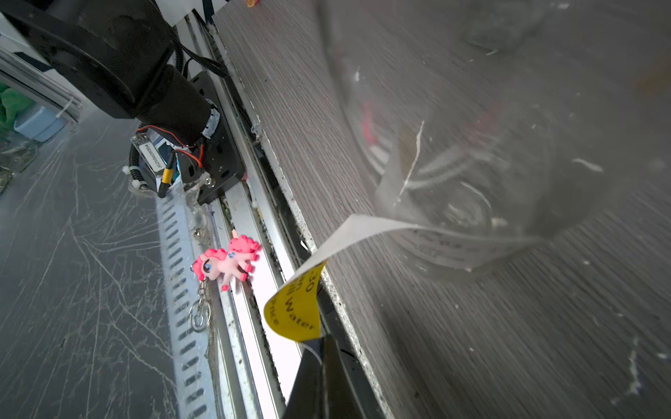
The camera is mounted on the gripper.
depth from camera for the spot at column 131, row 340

21.7 cm

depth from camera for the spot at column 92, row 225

30.5 cm

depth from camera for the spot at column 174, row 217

25.2 cm

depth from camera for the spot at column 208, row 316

19.1 cm

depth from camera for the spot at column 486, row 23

19.7 cm

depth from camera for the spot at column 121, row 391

20.2 cm

